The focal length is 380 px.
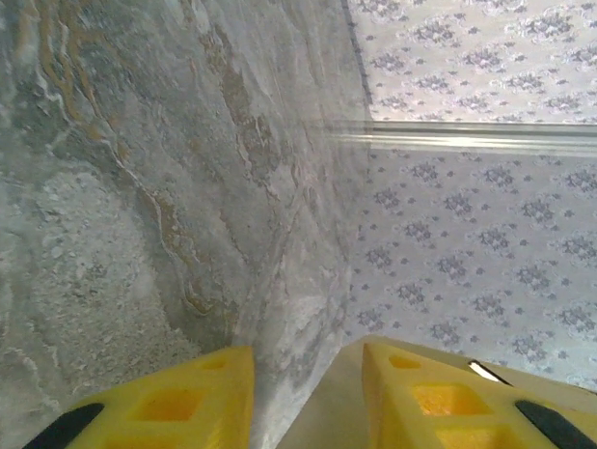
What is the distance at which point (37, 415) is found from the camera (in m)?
0.131

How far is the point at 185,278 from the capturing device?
0.203 meters

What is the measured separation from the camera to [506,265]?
2.103 feet

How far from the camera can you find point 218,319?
0.240 metres

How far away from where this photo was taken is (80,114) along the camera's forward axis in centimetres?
13.4

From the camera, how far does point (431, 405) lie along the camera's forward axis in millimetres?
71

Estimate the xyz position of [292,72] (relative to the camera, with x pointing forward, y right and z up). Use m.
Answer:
(0.308, -0.005, 0.124)

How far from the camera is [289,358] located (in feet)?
1.240

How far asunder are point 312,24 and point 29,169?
0.291 metres

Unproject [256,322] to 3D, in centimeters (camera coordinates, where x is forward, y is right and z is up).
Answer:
(29.3, -3.3, -7.6)

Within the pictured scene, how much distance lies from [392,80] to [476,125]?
201mm

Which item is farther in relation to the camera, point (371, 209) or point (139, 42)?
point (371, 209)

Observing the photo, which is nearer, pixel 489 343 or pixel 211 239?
pixel 211 239

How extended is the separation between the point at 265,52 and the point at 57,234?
0.617 ft

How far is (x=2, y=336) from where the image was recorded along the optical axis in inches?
4.61

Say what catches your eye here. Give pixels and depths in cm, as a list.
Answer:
- frame rail (469, 135): 69.6 cm

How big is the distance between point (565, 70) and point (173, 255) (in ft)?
1.912

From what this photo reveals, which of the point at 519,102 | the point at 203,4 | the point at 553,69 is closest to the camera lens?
the point at 203,4
